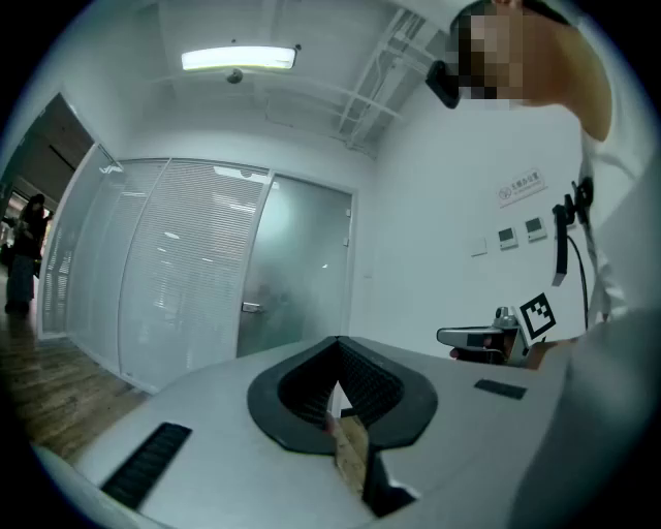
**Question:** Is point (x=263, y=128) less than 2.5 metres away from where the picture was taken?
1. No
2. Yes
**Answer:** 2.

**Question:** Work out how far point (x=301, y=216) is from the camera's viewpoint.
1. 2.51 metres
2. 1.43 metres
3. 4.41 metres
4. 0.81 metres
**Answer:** 2.

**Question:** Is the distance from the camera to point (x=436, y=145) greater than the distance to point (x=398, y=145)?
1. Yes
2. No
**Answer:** 2.

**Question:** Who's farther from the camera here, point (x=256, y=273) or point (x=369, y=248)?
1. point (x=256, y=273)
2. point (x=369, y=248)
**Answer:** 2.

